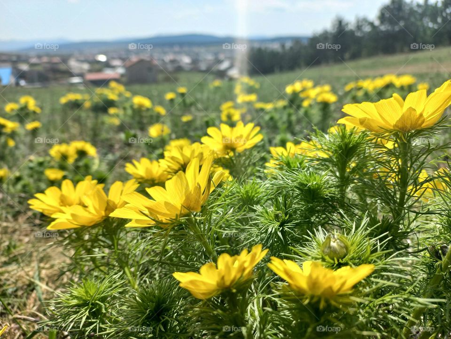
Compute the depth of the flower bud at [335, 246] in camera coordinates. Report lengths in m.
0.253 m
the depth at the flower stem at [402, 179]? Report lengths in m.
0.296 m
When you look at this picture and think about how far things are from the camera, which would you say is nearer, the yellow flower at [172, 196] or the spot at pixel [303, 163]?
the yellow flower at [172, 196]
